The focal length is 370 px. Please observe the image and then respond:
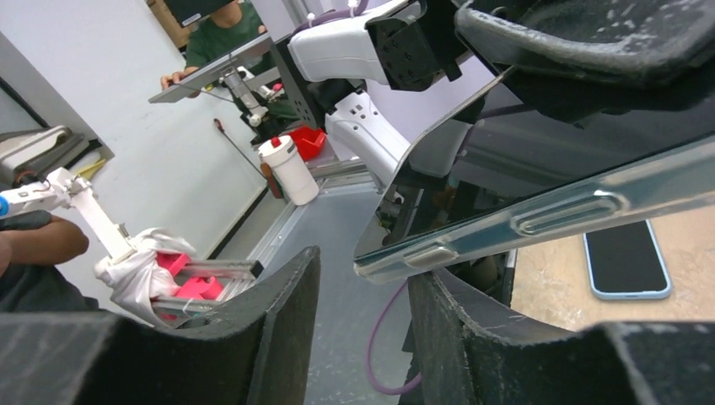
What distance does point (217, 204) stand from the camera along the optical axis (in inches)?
110.70

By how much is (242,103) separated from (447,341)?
175.4 cm

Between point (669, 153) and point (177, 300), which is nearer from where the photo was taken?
point (669, 153)

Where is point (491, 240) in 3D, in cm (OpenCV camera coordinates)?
(2.8, 0.7, 8.1)

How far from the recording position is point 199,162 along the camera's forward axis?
2.700m

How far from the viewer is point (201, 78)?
1059 millimetres

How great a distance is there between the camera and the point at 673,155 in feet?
0.172

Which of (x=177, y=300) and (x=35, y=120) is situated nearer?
(x=177, y=300)

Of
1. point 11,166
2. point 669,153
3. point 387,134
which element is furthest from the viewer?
point 11,166

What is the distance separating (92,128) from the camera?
2113mm

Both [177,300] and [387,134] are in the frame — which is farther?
[177,300]

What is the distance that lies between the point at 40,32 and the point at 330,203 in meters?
2.168

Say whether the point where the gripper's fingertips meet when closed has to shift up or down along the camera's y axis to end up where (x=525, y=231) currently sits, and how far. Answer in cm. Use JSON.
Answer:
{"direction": "up", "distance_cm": 2.1}

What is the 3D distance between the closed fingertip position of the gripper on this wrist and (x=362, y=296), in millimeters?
461

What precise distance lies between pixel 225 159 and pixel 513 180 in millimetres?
3056

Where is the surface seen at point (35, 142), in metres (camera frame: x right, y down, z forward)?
(-1.796, -0.358, 1.977)

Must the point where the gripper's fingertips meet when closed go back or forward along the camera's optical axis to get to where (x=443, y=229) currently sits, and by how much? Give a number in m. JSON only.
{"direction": "back", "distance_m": 0.054}

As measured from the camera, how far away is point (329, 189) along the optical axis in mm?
941

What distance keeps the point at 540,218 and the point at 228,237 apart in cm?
301.7

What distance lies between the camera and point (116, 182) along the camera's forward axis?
2.210 meters

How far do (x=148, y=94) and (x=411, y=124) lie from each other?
2.341 metres

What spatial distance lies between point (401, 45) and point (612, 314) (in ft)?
1.247

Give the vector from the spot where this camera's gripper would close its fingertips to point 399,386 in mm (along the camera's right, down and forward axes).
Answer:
(45, 193, 300)

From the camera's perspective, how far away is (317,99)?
0.456m

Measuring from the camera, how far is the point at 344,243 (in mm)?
730

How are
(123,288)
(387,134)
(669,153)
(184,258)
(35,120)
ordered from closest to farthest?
(669,153) < (387,134) < (123,288) < (184,258) < (35,120)

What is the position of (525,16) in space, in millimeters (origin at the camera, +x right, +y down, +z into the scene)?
(49, -57, 109)
